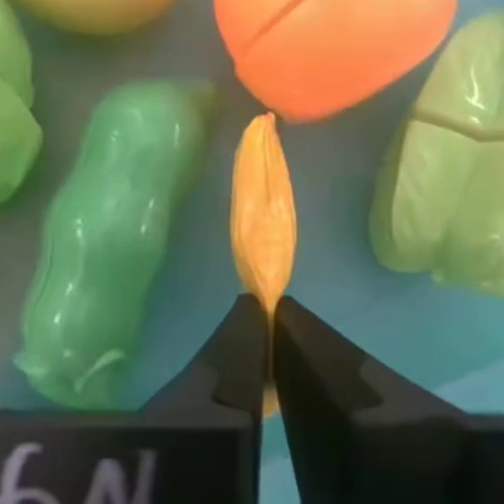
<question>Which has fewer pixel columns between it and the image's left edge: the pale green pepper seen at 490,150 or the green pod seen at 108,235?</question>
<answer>The green pod</answer>
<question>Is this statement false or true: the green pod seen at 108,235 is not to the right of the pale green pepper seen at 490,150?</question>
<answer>True</answer>
